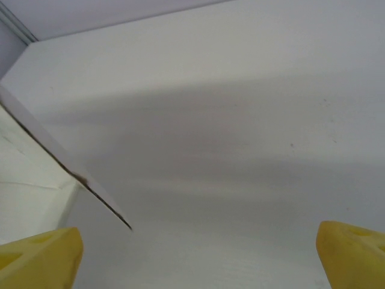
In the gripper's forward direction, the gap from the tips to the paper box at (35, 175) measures 0.246 metres.
